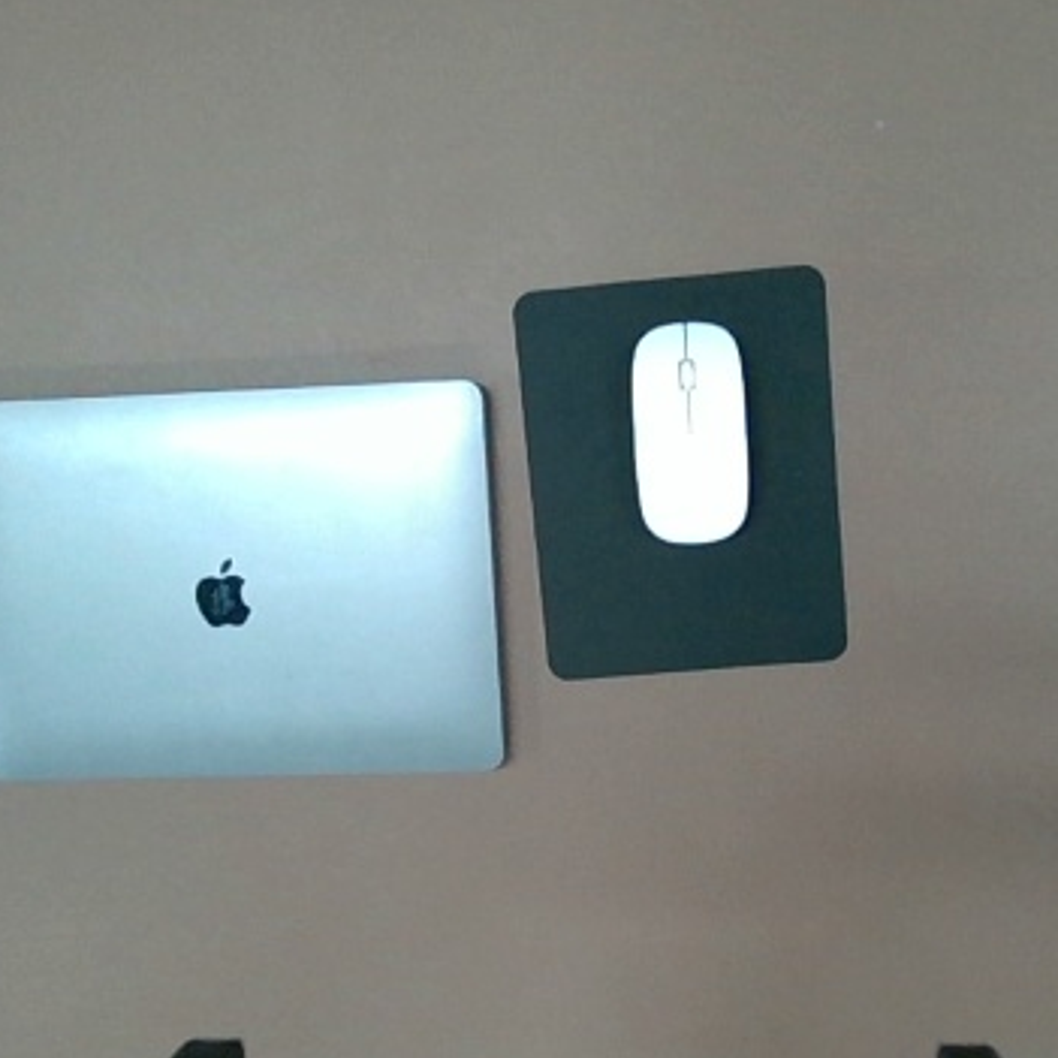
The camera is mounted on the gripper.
Which of the two, the silver laptop or the mouse, is physically smaller? the mouse
in the image, relative to the silver laptop, is the mouse left or right? right
Which direction in the image, down or up, should the silver laptop be moved toward the mouse? up
